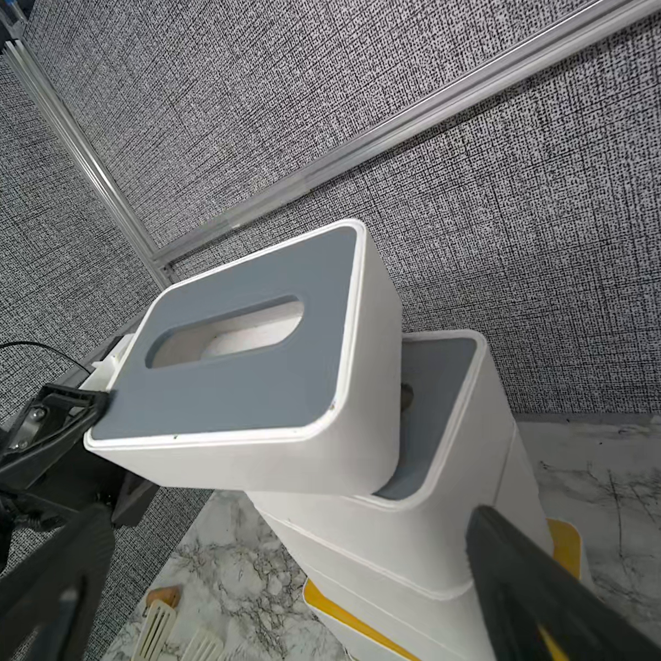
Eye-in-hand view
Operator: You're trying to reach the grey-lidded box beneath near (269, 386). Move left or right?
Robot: left
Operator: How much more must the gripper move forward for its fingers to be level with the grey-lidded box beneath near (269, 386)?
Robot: roughly 8 centimetres
